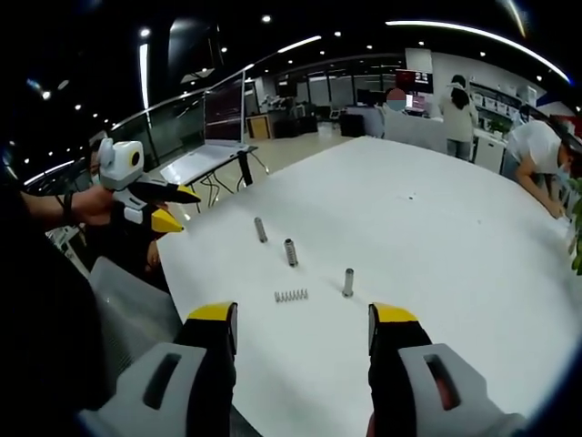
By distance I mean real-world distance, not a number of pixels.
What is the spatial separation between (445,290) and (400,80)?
343.1 centimetres

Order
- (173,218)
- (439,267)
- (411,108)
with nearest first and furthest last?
(173,218) < (439,267) < (411,108)

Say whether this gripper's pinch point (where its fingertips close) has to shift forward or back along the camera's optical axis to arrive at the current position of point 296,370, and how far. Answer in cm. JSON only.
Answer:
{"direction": "forward", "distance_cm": 6.6}

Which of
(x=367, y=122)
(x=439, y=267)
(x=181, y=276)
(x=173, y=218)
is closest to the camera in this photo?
(x=173, y=218)

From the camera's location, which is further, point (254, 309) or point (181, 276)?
point (181, 276)

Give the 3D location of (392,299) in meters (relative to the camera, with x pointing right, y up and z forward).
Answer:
(0.143, -0.118, 0.253)

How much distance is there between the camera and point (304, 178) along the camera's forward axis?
0.641 m

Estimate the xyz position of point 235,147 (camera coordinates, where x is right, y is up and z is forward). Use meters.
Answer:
(-0.191, 0.231, 0.536)

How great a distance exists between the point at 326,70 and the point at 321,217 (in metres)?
5.936

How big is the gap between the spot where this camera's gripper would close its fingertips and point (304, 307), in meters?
0.160

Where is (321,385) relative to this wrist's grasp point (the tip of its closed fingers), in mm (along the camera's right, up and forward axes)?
(24, -137, 46)

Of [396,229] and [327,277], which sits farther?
[396,229]

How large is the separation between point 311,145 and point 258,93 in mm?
3044

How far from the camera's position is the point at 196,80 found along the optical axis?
13.306 ft

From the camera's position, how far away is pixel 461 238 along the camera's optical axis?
1.031ft

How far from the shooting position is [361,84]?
4.170 meters

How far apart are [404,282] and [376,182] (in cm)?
36.8

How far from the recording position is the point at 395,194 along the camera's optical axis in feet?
1.597

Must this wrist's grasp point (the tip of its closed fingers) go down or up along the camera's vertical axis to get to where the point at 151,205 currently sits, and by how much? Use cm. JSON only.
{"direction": "up", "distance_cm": 8.6}

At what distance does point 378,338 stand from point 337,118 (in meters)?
5.659

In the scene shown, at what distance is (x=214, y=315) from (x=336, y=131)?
5396 mm

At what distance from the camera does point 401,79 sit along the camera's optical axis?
2.163 meters

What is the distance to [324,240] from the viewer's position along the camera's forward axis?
1.258 ft

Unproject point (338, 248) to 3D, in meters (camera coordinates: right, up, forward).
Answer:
(0.077, -0.049, 0.362)

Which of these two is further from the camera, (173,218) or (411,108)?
(411,108)

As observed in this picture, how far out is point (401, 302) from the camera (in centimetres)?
24.5

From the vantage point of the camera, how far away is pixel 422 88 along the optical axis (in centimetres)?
202.6
